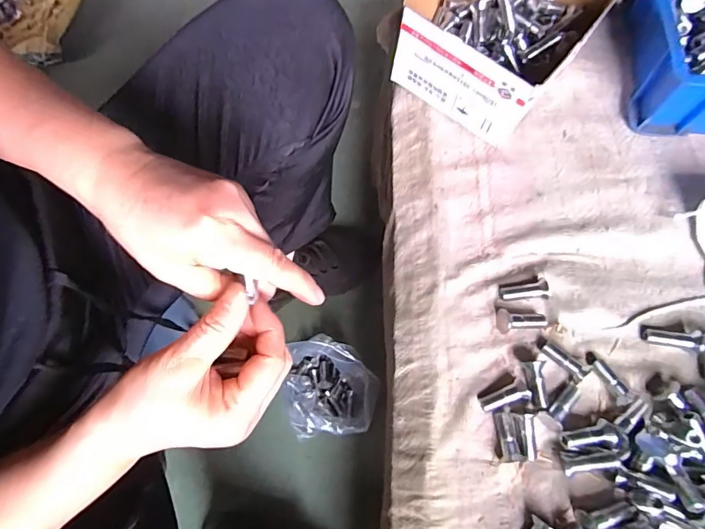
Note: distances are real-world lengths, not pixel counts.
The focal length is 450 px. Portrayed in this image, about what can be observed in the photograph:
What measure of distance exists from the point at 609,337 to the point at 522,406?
0.093 meters

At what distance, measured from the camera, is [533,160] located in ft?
1.415

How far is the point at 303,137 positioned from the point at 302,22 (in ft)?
0.288

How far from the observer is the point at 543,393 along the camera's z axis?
1.156 feet

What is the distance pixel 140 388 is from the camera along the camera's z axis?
230mm

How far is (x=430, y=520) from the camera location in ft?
1.077

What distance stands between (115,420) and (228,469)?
433 millimetres

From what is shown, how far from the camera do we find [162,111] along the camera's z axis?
376mm

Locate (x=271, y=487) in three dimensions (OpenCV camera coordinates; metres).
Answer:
(-0.111, 0.302, 0.607)

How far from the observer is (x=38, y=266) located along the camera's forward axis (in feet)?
0.983

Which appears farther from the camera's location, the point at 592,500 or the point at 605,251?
the point at 605,251

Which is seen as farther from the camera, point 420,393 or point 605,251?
point 605,251

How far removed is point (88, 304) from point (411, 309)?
0.257 m

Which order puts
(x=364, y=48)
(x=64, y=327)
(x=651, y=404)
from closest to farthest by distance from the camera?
(x=64, y=327), (x=651, y=404), (x=364, y=48)

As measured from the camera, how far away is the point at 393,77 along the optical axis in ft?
1.474

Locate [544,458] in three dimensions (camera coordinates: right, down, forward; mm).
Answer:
(141, 144, 349)

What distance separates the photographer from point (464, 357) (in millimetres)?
366

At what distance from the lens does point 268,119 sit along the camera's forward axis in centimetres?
36.9

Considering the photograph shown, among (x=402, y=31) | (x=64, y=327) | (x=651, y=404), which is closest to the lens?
(x=64, y=327)

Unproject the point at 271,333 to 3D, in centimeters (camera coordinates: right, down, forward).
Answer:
(-4.7, 4.0, 25.6)

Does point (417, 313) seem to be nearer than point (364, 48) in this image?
Yes

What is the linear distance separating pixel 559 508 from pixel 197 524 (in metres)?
0.449

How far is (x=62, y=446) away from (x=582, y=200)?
0.433 m
